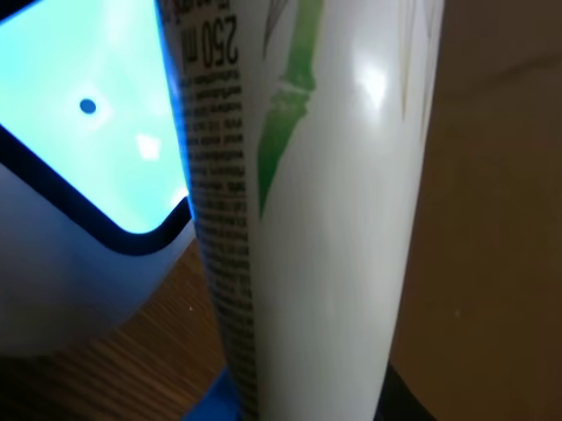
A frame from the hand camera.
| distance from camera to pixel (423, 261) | 28.3 centimeters. |
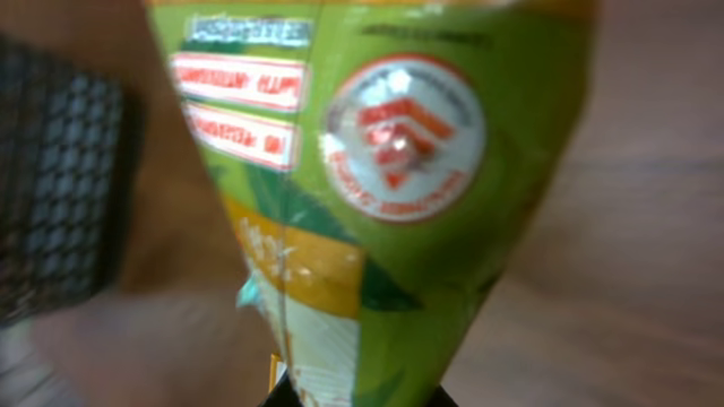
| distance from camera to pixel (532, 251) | 28.7 centimeters. |
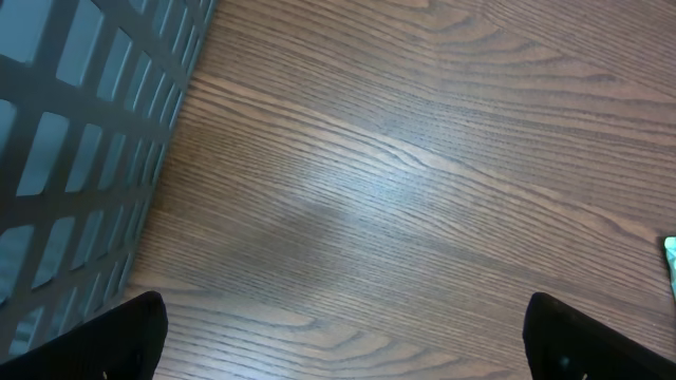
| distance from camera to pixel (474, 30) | 29.4 centimeters. |
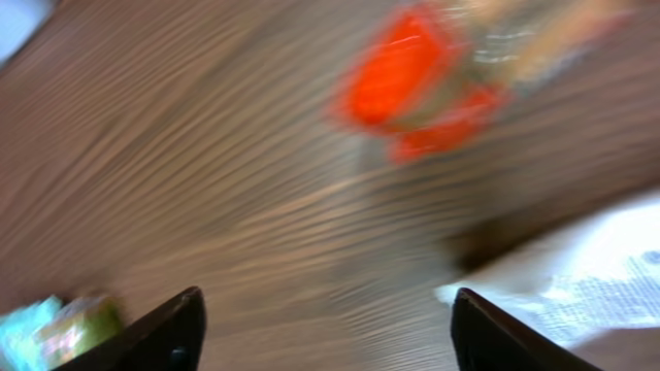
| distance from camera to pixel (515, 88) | 18.8 centimeters. |
